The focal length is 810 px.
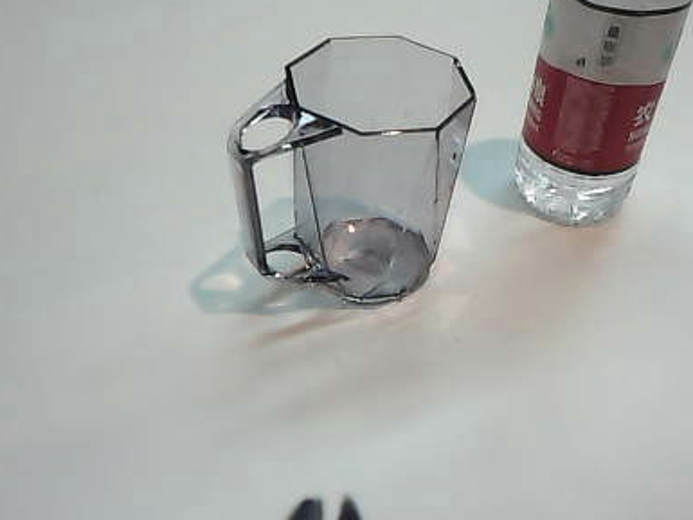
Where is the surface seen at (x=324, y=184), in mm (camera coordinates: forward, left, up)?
(341, 9, 32)

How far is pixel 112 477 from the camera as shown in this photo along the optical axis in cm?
32.5

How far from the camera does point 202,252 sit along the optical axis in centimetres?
41.5

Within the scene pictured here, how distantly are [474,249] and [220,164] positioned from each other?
0.153m

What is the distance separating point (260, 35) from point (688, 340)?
359 millimetres

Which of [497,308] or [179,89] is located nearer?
[497,308]

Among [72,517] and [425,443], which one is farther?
[425,443]

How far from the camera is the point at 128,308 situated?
0.387 metres

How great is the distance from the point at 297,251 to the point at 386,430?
99mm

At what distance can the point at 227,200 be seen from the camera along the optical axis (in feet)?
1.459

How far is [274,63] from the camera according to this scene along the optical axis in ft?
1.803

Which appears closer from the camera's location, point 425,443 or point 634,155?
point 425,443

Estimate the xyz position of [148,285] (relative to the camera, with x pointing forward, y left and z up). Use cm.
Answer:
(39.8, 9.3, -1.2)

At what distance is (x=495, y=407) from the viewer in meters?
0.350

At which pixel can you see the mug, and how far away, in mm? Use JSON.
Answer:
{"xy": [368, 168], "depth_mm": 329}

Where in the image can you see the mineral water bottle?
[620,6]

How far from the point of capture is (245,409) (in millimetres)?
348

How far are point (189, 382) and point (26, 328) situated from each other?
0.264ft

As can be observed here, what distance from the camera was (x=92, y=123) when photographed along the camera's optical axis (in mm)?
493
